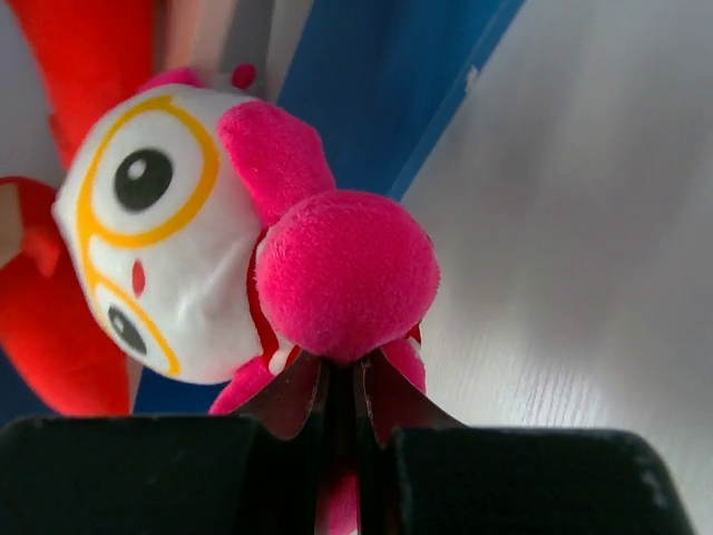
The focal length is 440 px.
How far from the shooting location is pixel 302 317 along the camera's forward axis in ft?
0.331

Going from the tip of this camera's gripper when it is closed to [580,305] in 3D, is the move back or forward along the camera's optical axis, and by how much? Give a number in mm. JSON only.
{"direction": "forward", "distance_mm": 36}

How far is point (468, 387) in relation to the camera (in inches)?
9.21

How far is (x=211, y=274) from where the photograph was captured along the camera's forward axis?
5.25 inches

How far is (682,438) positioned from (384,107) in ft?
0.767

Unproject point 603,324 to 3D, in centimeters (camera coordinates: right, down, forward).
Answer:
(10.1, 2.2, 17.7)

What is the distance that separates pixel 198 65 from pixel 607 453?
0.644 feet

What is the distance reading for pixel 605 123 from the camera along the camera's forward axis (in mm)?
179

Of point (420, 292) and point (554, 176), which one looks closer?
point (420, 292)

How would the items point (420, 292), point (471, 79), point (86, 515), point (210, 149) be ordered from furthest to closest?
point (471, 79) > point (210, 149) > point (420, 292) > point (86, 515)

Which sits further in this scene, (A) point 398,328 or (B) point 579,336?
(B) point 579,336

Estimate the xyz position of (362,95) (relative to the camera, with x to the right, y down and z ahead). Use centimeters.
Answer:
(0.4, -12.4, 30.8)

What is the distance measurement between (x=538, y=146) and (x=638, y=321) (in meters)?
0.089

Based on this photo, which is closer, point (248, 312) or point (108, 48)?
point (248, 312)

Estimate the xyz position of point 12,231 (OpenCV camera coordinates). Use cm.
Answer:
(-21.5, -2.5, 27.0)

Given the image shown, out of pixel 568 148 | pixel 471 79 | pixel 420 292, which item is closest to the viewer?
pixel 420 292

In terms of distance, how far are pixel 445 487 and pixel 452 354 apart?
221 millimetres

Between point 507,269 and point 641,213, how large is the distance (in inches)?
2.52

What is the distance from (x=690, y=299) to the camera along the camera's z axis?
15.2 cm

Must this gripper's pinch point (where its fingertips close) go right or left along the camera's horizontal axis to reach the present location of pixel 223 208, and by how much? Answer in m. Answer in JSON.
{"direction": "left", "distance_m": 0.037}

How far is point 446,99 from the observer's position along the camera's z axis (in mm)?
242

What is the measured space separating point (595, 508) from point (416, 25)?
0.285 m

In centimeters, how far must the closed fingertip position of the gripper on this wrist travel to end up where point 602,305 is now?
10.8

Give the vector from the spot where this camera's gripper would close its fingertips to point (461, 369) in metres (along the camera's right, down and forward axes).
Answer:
(0.061, 0.034, 0.090)

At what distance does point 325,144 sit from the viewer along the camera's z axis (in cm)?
34.8

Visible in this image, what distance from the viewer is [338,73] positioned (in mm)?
336

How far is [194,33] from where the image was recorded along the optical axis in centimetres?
17.6
